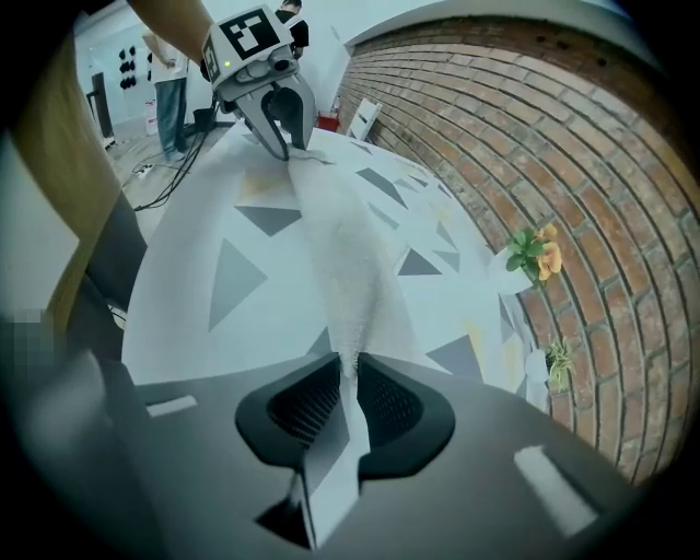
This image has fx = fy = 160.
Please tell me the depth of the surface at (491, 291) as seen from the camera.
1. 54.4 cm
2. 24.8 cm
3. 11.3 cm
2.
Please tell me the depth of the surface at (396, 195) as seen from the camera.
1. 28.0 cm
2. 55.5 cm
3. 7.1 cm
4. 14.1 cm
1.
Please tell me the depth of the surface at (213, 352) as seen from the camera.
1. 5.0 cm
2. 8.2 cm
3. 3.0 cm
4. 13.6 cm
2.
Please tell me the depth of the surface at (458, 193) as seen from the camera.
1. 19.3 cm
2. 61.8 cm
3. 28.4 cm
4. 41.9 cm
4.
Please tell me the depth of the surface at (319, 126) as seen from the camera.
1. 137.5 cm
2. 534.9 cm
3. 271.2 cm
1.
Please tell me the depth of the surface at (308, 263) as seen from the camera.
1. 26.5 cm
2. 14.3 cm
2.
